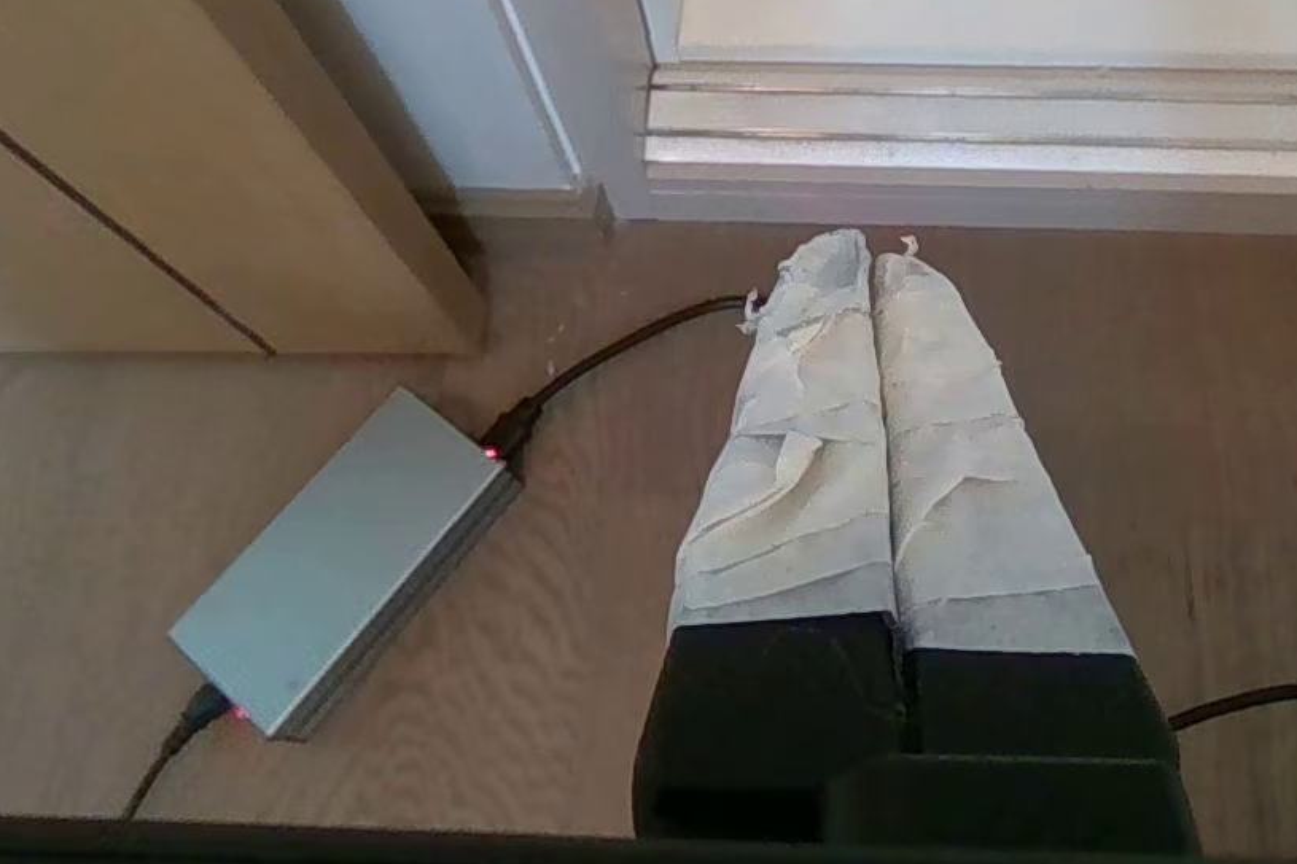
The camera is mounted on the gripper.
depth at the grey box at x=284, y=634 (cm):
64.9
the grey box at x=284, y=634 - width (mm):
110
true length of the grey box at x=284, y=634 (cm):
21.2
